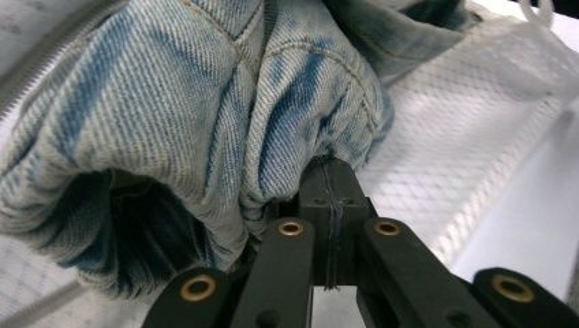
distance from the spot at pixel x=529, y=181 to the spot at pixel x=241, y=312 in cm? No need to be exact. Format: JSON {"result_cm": 17}
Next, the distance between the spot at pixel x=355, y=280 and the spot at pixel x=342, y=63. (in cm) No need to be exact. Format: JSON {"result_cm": 6}
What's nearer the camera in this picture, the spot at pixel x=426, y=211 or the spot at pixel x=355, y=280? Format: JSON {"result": "spot at pixel x=355, y=280"}
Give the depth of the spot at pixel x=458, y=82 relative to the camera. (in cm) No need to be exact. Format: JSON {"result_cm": 20}
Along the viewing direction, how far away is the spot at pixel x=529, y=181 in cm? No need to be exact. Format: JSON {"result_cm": 15}
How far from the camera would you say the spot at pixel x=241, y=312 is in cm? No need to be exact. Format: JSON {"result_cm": 5}
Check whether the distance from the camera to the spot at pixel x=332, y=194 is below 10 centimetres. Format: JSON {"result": true}
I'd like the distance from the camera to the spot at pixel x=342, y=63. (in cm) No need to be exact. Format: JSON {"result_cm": 9}
